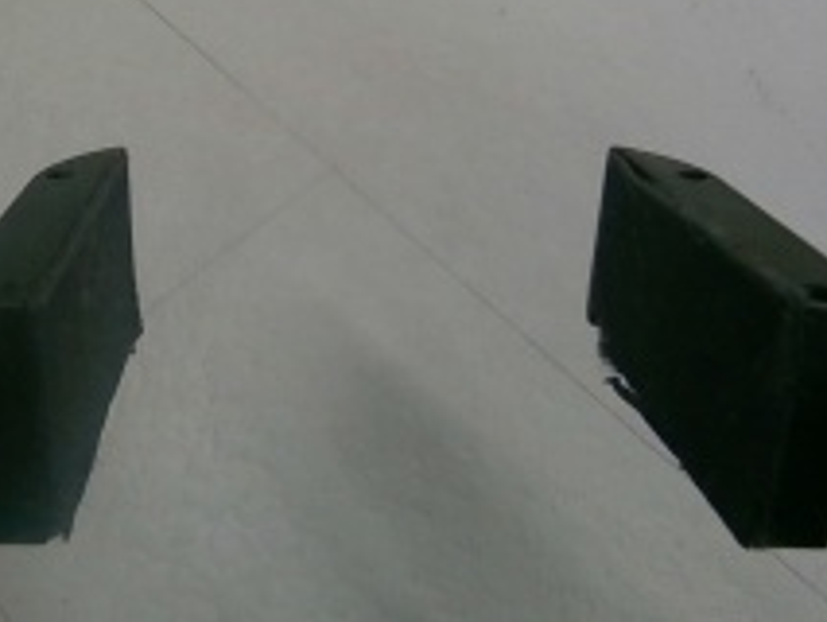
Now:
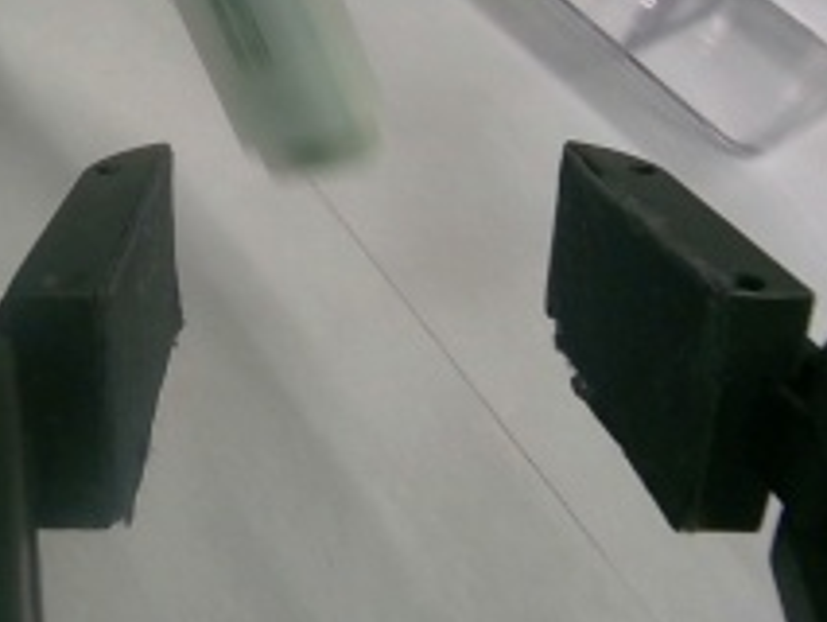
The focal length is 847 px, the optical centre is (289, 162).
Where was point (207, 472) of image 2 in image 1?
out of view
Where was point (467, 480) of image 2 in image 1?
[136, 60]
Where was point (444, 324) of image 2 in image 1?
out of view
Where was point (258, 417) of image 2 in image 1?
out of view
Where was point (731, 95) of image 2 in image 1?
out of view
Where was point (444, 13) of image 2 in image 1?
out of view
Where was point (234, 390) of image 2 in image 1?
out of view
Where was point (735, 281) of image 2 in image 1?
on the gripper
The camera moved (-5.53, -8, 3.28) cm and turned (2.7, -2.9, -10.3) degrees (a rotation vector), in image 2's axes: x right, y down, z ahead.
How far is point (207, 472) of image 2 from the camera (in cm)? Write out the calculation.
Same point in image 1: out of view, so can't triangulate
Depth by eye ≈ 15.9 cm
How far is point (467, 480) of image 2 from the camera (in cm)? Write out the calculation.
Same point in image 1: (136, 60)
Lens distortion: small
Without the rotation = (136, 60) rotated by (-2.7, 2.9, 10.3) degrees = (197, 79)
Parallax in y = 79 - 480 = -401 px
Pixels from centre = 79 - 162 = -83 px
Depth = (focal length · move down - pixels from centre · move ahead) / parallax = (847 · (-8) - (-83) · 3.28) / (-401) = (-6776 - (-272.24)) / (-401) = -6503.76 / (-401) = 16.2 cm
